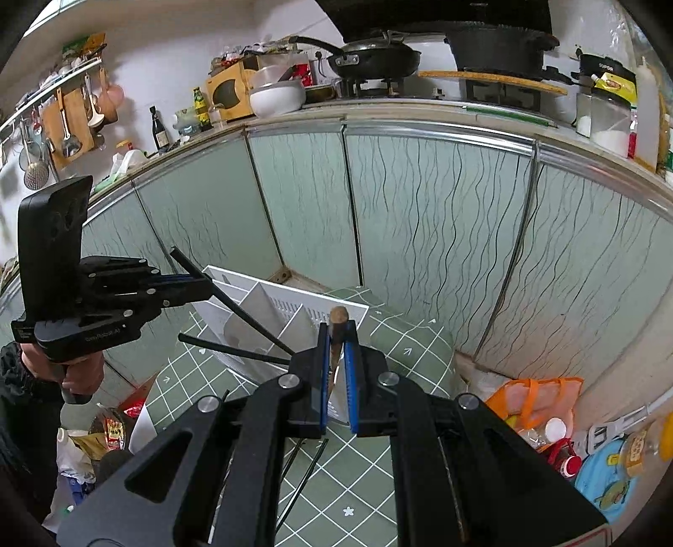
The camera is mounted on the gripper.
what depth is pixel (208, 192) at -> 81.7 cm.
I need to know if pixel (327, 276) is closer than 200 cm to the camera. -> Yep.
Say whether the green gridded tablecloth at pixel (366, 460) sits closer to the lens than the wooden chopstick at pixel (339, 314) does. -> Nope.
I need the actual distance from the wooden chopstick at pixel (339, 314) to the holder at pixel (290, 305), not the on-screen one. -> 20.0 cm.
distance from camera to the holder at pixel (290, 305)? -> 30.6 cm.
Is pixel (372, 138) located more distant from the camera compared to pixel (132, 249)? -> Nope.
is the camera less than 60 cm away from pixel (260, 366) -> Yep.
